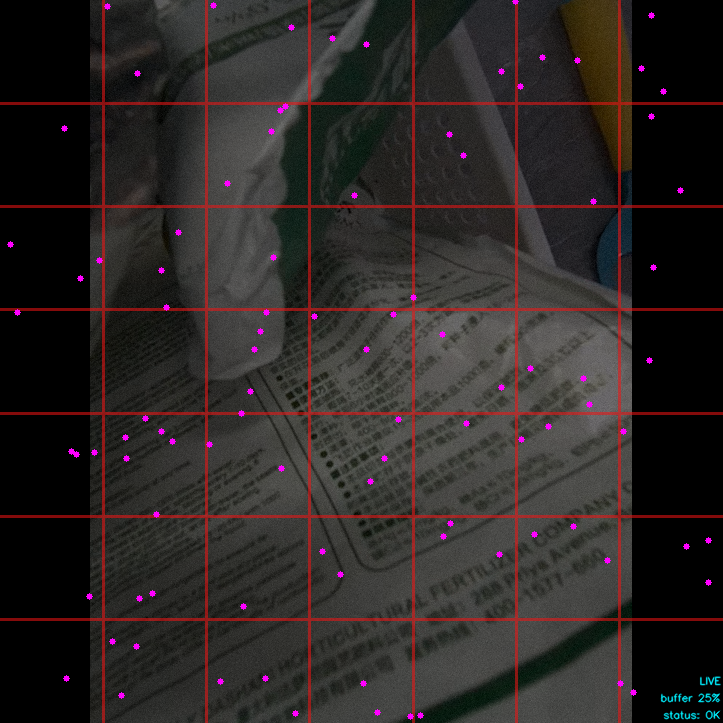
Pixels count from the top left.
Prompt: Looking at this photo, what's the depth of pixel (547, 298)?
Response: 13.5 centimeters

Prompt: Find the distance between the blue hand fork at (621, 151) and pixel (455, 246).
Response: 21.2 centimeters

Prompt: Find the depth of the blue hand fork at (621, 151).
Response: 31.6 centimeters

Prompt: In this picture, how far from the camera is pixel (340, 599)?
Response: 10.5 centimeters

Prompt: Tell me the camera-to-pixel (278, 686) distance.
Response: 9.7 centimeters

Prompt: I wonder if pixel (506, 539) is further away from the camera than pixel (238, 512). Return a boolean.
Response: False

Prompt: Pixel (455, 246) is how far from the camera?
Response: 16.3 centimeters

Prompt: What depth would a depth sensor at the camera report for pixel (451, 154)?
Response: 22.1 centimeters

